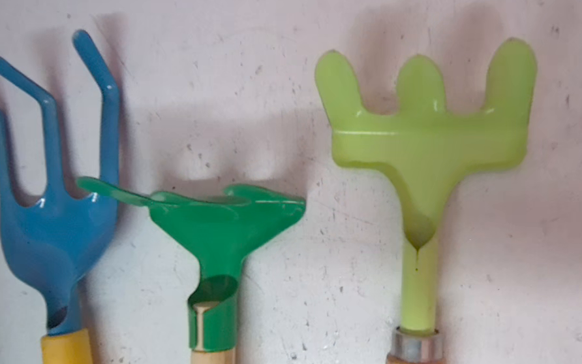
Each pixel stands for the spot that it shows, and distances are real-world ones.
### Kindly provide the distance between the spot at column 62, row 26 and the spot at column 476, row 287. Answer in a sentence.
The direct distance between the spot at column 62, row 26 and the spot at column 476, row 287 works out to 21.3 centimeters.

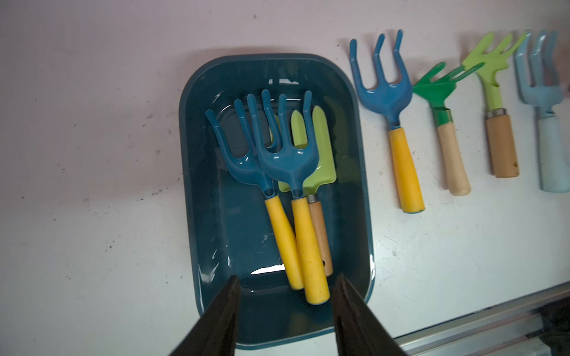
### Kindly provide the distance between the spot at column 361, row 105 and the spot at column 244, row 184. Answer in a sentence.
The direct distance between the spot at column 361, row 105 and the spot at column 244, row 184 works out to 18.1 centimeters.

